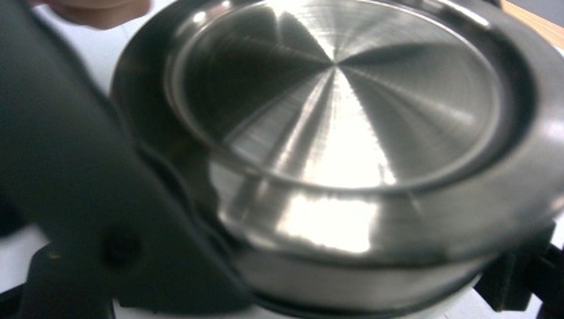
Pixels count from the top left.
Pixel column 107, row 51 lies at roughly 28 cm from the camera.
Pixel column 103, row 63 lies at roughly 27 cm from the camera.
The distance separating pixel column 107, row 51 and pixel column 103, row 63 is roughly 2 cm.
